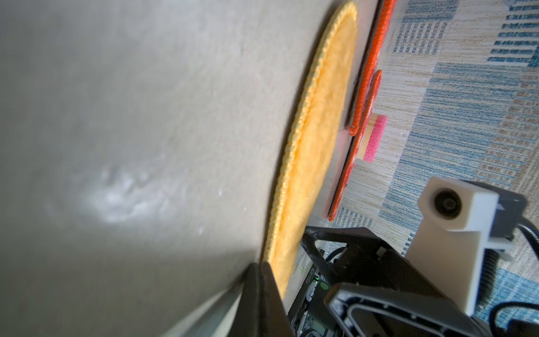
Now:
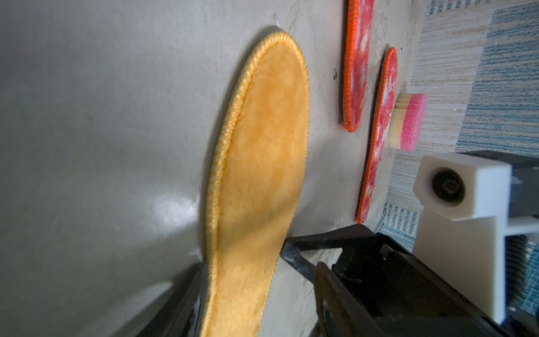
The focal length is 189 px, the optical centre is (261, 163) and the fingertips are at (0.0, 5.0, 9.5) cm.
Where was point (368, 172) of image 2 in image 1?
[345, 175]
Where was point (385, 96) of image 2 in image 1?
[369, 110]
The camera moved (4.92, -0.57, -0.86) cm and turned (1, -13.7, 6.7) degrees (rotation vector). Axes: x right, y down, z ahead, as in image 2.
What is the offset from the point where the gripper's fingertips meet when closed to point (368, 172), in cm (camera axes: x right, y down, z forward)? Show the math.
Same point in image 1: (345, 175)
Lens distortion: small
Without the rotation = (345, 175) rotated by (-1, 13.7, -6.7) degrees = (408, 166)
Shift in x = 408 - 368 = 40 px
Pixels from centre = 408 - 261 = 147 px
Depth = (focal length * move right - pixels from centre * move ahead) / shift = (189 * 4.92 - 147 * (-0.86)) / 40 = (929.88 - (-126.42)) / 40 = 1056.3 / 40 = 26.4 cm
Right of the camera ≈ 15.1 cm
Down from the camera ≈ 1.1 cm
From the fingertips = (right, down, depth) - fingertips = (15.1, 1.1, 26.4) - (0.0, 5.0, 9.5) = (15.1, -3.9, 16.9) cm
If I closed now, would that point be between the fingertips? no
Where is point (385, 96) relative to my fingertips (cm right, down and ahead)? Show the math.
Same point in image 1: (369, 110)
Lens distortion: small
Without the rotation = (369, 110) rotated by (-1, 13.7, -6.7) degrees = (430, 86)
Shift in x = 430 - 385 = 45 px
Pixels from centre = 430 - 261 = 169 px
Depth = (focal length * move right - pixels from centre * move ahead) / shift = (189 * 4.92 - 169 * (-0.86)) / 45 = (929.88 - (-145.34)) / 45 = 1075.22 / 45 = 23.9 cm
Right of the camera ≈ 15.8 cm
Down from the camera ≈ -8.1 cm
From the fingertips = (right, down, depth) - fingertips = (15.8, -8.1, 23.9) - (0.0, 5.0, 9.5) = (15.8, -13.1, 14.4) cm
If I closed now, would that point be between the fingertips? no
